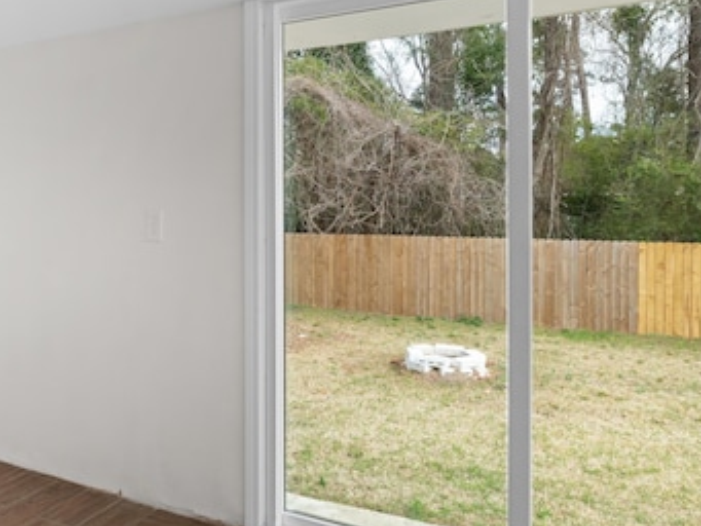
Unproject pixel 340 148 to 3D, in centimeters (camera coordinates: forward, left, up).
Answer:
(214, 5, 42)

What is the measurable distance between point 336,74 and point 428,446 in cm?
135

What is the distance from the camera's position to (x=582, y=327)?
1.88 m

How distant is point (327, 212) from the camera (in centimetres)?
216

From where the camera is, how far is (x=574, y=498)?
193 cm

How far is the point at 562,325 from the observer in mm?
1895

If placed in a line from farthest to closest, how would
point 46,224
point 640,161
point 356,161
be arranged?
point 46,224 → point 356,161 → point 640,161

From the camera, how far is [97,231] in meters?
2.41

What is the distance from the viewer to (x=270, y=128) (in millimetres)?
2126

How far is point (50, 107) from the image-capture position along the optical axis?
2444 mm

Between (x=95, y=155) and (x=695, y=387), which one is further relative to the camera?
(x=95, y=155)

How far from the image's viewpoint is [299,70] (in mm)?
2157

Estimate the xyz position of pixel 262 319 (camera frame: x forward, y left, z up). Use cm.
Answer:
(217, 33, -20)

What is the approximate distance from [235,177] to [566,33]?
119 centimetres

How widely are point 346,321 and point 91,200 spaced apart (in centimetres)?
121

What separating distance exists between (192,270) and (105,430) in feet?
2.71

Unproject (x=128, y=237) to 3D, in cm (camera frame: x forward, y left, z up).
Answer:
(235, 92, 11)

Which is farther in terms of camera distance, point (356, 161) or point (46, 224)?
point (46, 224)

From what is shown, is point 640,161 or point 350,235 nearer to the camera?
point 640,161

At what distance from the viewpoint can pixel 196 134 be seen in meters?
2.20

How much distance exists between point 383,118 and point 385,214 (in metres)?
0.34

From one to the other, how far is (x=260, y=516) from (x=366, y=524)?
0.39 meters

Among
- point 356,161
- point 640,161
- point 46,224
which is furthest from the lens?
point 46,224
